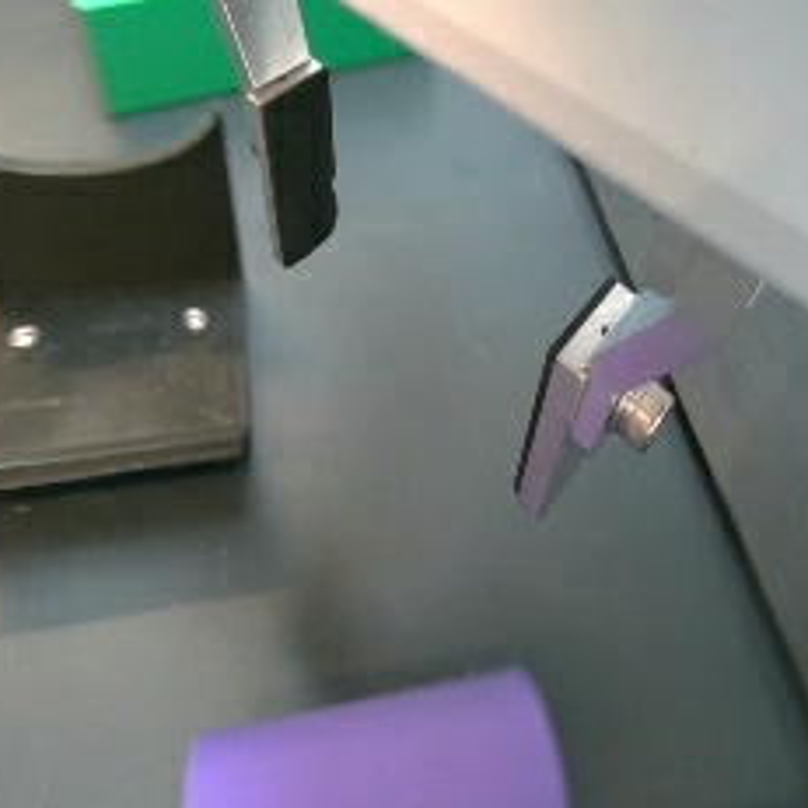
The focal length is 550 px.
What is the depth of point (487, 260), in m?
0.305
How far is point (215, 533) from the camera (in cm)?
22.4
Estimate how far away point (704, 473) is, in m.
0.252
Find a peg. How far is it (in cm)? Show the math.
Position in the image: (376, 799)
Edge pixels: (187, 781), (564, 781)
Span in pixels = 564 - 187 = 377 px
Physical span ~ 10.0 cm
Distance from the camera = focal length * physical span / span in pixels = 550 * 10.0 / 377 = 14.6 cm
